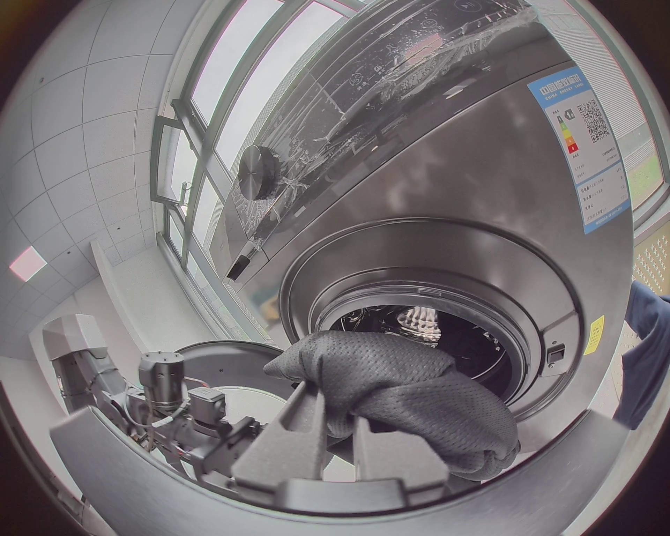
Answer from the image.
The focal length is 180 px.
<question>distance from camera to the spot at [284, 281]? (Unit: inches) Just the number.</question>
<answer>9.8</answer>
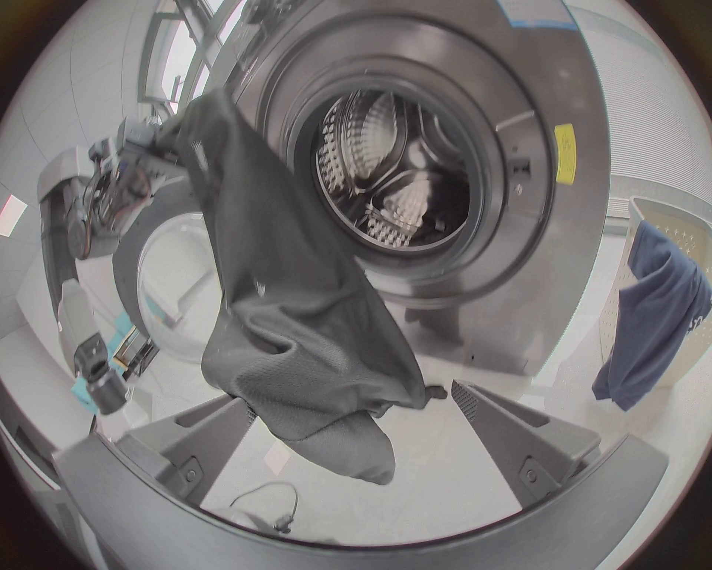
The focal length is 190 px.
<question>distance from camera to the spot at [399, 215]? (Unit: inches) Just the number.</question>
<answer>23.1</answer>
